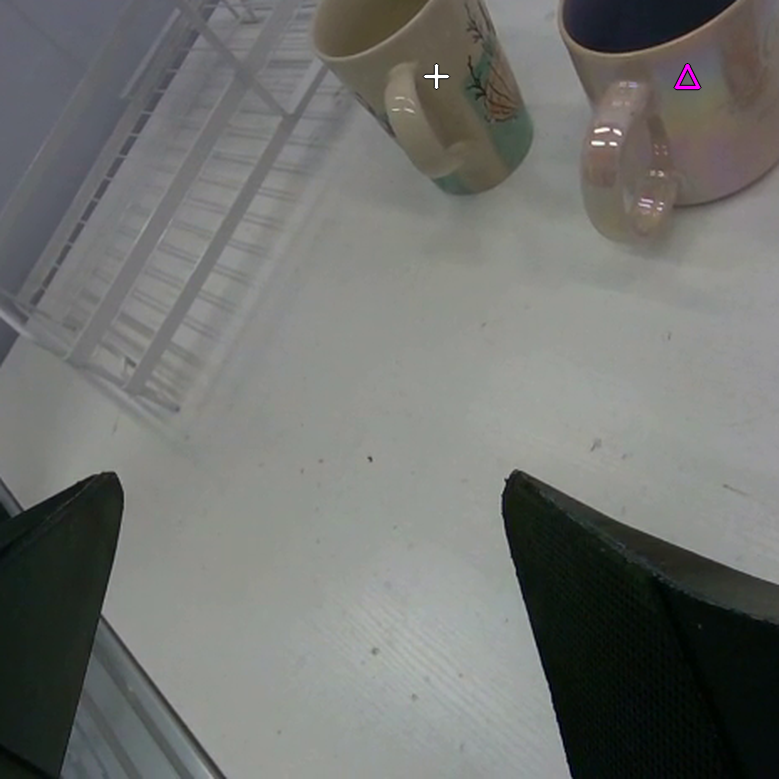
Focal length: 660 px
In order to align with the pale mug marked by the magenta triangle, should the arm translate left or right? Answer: right
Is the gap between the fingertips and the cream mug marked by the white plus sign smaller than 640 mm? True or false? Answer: True.
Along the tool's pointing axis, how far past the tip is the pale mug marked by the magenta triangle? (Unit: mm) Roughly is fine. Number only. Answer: 188
